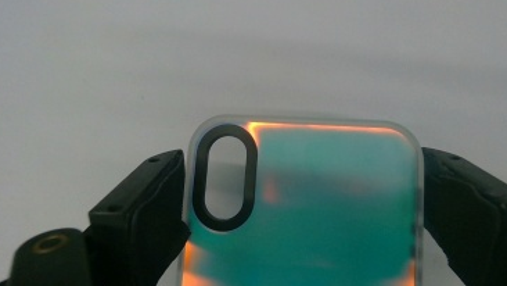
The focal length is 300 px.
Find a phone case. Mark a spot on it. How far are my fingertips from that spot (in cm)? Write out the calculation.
Where the fingertips would meet: pixel (297, 170), depth ~ 11.2 cm
Phone case: pixel (313, 253), depth ~ 8.5 cm
Ahead = object depth - fingertip depth = 8.5 - 11.2 = -2.7 cm
Right of the fingertips ~ 0.2 cm
Down from the fingertips ~ 2.1 cm
Total distance = sqrt(ahead**2 + right**2 + down**2) = sqrt((-2.7)**2 + 0.2**2 + 2.1**2) = 3.4 cm
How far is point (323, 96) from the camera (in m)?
0.14
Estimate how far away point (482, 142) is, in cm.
13.0
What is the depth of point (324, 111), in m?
0.14
